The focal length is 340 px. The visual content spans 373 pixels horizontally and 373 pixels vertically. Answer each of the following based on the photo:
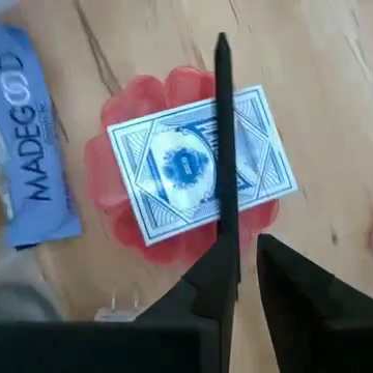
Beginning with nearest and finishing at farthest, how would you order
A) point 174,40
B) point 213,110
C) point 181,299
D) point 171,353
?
point 171,353 → point 181,299 → point 213,110 → point 174,40

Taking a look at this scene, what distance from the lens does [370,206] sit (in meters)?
0.241

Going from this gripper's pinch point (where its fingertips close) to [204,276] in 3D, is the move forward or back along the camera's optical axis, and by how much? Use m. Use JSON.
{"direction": "back", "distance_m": 0.034}

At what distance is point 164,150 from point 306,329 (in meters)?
0.131

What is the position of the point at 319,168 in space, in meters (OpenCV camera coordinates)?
(0.098, -0.013, 0.239)

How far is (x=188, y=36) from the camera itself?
0.234 metres

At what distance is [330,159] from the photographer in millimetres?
240

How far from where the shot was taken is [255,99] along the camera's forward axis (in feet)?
0.624

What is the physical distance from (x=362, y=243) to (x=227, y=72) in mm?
161

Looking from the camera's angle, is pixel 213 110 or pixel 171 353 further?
pixel 213 110

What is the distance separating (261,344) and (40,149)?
187mm

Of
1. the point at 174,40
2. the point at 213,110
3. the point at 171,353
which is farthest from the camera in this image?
the point at 174,40

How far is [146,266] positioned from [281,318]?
0.146 metres

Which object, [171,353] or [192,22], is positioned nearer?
[171,353]

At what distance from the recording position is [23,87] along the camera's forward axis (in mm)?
204

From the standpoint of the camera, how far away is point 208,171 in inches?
7.16

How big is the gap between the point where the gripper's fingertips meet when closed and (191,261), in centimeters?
9.8

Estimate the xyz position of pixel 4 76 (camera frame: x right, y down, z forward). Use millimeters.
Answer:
(-105, -64, 203)

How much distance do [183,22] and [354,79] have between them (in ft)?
0.450

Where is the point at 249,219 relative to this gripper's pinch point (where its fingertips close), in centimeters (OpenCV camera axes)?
(2.0, 0.1, 9.5)

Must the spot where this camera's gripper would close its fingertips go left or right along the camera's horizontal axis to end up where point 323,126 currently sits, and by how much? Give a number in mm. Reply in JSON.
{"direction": "right", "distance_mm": 84}

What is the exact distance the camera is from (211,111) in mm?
186

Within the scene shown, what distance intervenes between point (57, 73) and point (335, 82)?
0.649ft

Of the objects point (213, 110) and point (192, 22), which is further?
point (192, 22)

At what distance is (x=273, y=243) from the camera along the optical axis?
0.096 m

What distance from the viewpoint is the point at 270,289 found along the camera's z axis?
0.085m

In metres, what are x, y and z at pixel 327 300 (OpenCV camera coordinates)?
(0.027, 0.022, 0.061)
